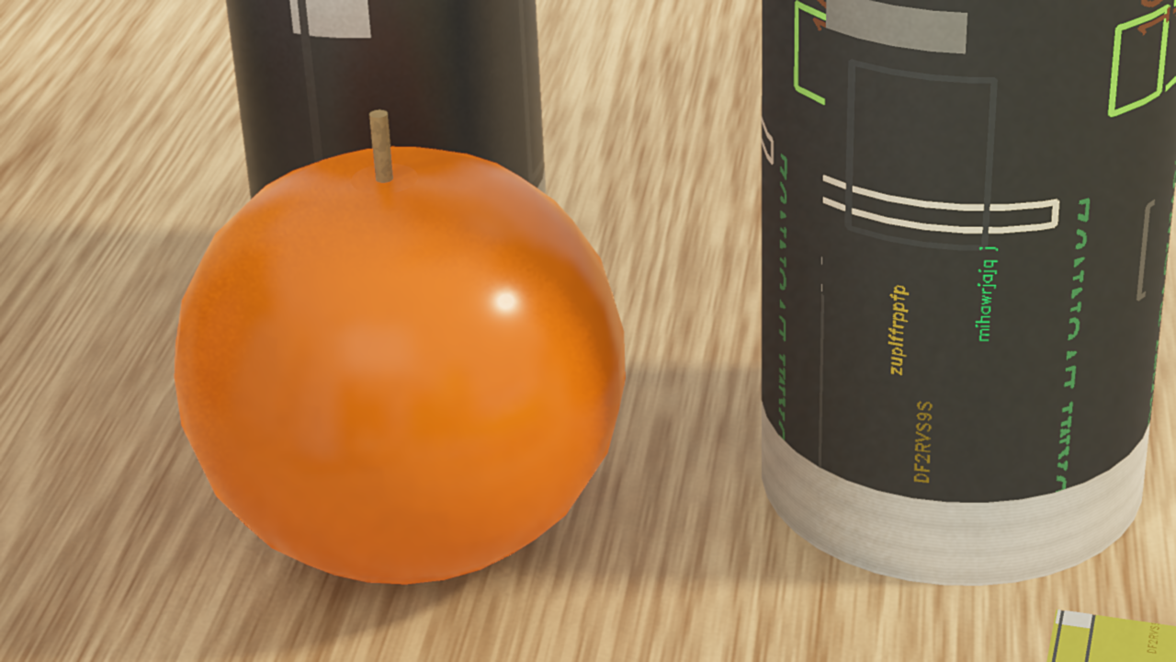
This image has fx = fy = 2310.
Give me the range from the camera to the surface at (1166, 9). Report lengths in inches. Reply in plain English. The camera is 12.0 inches from the surface at (1166, 9).
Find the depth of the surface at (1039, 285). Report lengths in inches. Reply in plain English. Depth: 12.4 inches.
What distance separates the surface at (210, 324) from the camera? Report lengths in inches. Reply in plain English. I'd say 12.7 inches.
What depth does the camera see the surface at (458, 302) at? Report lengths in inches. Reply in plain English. Depth: 12.3 inches.
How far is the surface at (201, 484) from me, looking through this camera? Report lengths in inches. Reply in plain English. 14.7 inches from the camera.
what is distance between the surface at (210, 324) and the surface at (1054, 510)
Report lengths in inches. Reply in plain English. It comes to 4.9 inches.
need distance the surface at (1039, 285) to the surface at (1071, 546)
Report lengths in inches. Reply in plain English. That's roughly 1.9 inches.
